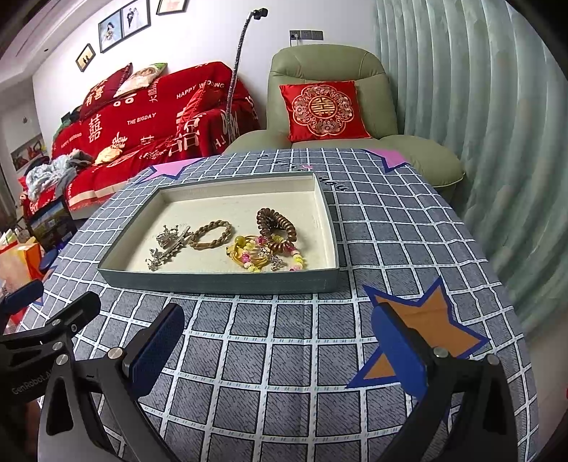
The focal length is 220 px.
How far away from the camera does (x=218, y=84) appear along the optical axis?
4.257ft

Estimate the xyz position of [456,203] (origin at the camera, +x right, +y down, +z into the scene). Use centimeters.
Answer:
(74.1, -12.9, 73.8)

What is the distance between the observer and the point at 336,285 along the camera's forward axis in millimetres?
207

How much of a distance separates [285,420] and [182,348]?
0.11 metres

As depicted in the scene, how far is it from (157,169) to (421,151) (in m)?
0.97

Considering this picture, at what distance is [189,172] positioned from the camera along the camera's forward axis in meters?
0.51

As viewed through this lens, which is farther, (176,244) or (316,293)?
(176,244)

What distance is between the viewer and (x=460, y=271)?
217mm

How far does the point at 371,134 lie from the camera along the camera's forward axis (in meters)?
1.07

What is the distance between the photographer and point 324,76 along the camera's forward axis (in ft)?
3.50

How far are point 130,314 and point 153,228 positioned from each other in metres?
0.16

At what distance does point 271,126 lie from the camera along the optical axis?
1193mm

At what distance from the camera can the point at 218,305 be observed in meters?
0.21

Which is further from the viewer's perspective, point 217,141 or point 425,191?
point 217,141

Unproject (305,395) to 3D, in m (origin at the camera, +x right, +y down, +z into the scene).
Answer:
(0.018, 0.125, 0.136)

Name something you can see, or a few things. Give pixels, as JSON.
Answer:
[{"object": "brown spiral hair tie", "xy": [276, 223]}, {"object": "braided tan hair tie", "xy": [210, 234]}]

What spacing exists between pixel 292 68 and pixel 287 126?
1.384 ft

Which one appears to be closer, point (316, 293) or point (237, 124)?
point (316, 293)
